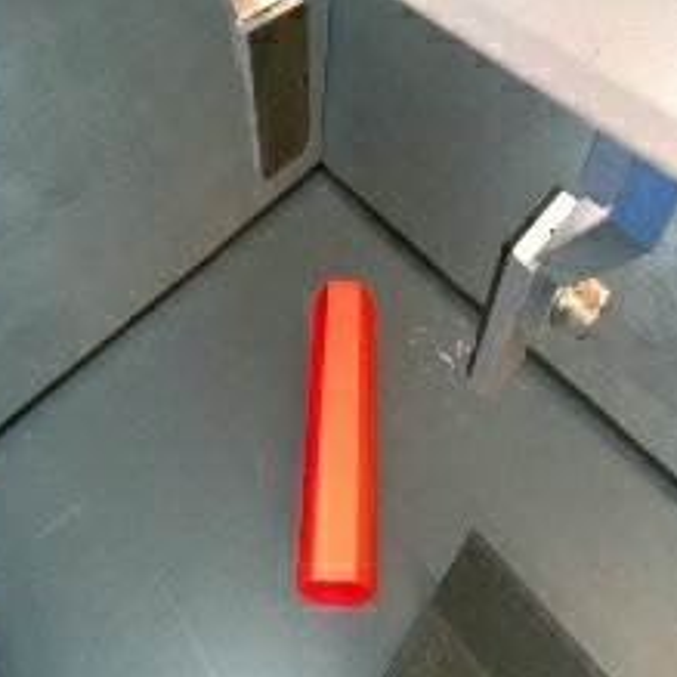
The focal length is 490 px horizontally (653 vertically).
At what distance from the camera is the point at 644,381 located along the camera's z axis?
11.74 inches

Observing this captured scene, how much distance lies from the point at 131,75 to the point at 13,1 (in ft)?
0.24

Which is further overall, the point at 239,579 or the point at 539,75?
the point at 239,579

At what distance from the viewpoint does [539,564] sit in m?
0.28

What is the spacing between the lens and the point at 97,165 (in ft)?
1.10

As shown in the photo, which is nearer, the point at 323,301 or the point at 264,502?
the point at 264,502

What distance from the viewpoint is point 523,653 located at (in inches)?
9.21

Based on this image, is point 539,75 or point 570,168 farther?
point 570,168

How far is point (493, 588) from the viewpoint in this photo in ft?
0.79

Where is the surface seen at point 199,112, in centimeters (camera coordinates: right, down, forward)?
(-10.6, -12.9, 36.9)

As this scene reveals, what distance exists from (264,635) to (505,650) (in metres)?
0.13

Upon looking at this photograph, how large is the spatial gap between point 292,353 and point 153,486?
0.11 metres

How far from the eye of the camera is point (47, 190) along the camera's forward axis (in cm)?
32.1

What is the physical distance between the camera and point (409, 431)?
0.32m

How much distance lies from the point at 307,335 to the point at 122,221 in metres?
0.14

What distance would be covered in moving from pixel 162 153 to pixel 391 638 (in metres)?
0.29

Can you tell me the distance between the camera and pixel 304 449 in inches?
12.26

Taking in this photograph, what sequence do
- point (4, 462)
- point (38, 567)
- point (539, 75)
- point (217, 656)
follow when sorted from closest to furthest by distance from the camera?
point (539, 75) → point (217, 656) → point (38, 567) → point (4, 462)

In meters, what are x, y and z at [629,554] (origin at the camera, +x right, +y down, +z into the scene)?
(0.169, 0.095, 0.277)

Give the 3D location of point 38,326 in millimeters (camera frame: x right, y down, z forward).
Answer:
(-200, -6, 322)

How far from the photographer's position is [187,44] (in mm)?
361

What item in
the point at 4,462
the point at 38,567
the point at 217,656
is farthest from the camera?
the point at 4,462
